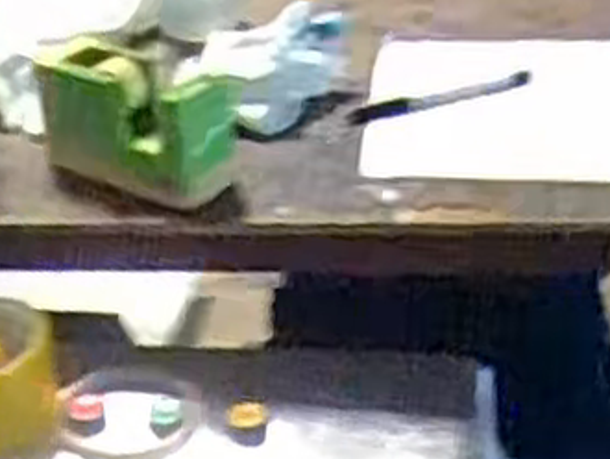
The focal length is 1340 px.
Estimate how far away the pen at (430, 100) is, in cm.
94.3
